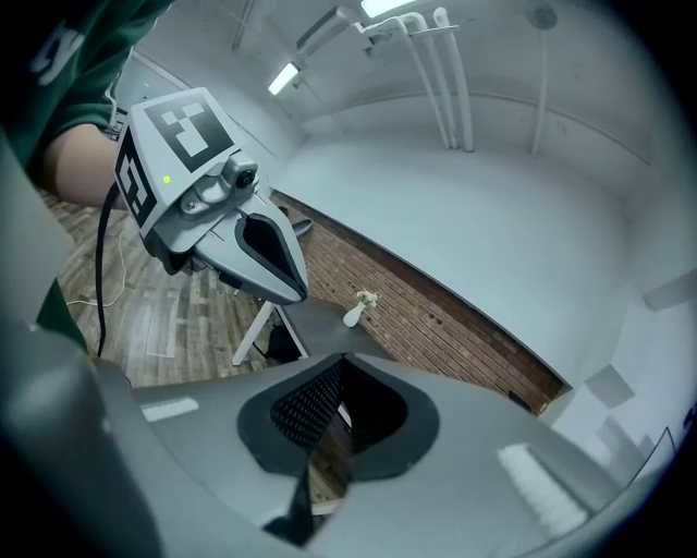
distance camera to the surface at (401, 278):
1.34 metres
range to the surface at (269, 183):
3.66 metres
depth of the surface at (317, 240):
2.08 metres
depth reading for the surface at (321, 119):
2.48 metres
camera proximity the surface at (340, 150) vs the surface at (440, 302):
The surface at (440, 302)
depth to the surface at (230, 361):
1.00 metres
